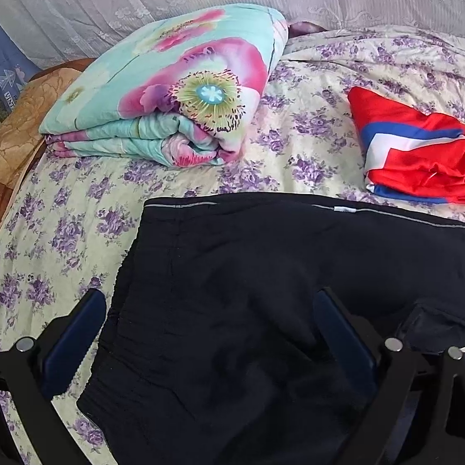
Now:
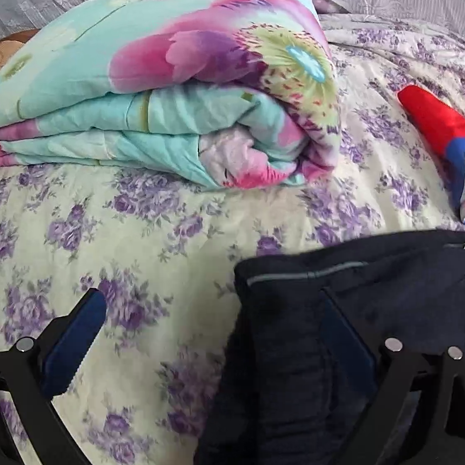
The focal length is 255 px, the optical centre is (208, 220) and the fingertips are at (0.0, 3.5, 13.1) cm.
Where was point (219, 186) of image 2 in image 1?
[173, 166]
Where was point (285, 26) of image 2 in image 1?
[211, 70]
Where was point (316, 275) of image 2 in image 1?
[181, 206]
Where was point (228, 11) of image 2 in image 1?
[184, 64]
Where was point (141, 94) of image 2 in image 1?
[136, 118]
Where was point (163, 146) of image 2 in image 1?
[146, 145]
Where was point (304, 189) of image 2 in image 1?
[223, 167]
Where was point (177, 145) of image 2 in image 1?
[152, 144]
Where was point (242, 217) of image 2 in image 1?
[183, 182]
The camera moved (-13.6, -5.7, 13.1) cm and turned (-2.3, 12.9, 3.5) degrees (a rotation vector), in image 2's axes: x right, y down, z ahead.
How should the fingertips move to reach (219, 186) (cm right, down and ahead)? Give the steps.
Same point in image 1: (173, 166)
Lens distortion: small
With the camera's turn undone = (173, 166) rotated by (2.3, -12.9, -3.5) degrees = (107, 156)
Disparity in x = 107 − 219 = -112 px
Pixels from centre = 107 − 208 = -101 px
Depth = (focal length × move right − pixels from centre × move ahead) / disparity = (255 × (-13.6) − (-101) × 13.1) / (-112) = (-3468 − (-1323.1)) / (-112) = -2144.9 / (-112) = 19.2 cm
Right of the camera = (x − centre x) × depth / focal length = (219 − 208) × 19.2 / 255 = 0.8 cm
Down from the camera = (y − centre y) × depth / focal length = (186 − 220) × 19.2 / 255 = -2.6 cm
From the fingertips = (right, down, depth) − fingertips = (0.8, -2.6, 19.2) − (0.0, 3.5, 13.1) = (0.8, -6.1, 6.1) cm
Would the fingertips close on that exact spot? no
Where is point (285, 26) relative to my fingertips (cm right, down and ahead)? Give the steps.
Same point in image 1: (211, 70)
Lens distortion: too large to triangulate
Depth ≈ 15.1 cm
Right of the camera ≈ 6.0 cm
Down from the camera ≈ -15.2 cm
From the fingertips = (right, down, depth) − fingertips = (6.0, -15.2, 15.1) − (0.0, 3.5, 13.1) = (6.0, -18.7, 2.0) cm
Would the fingertips close on that exact spot? no
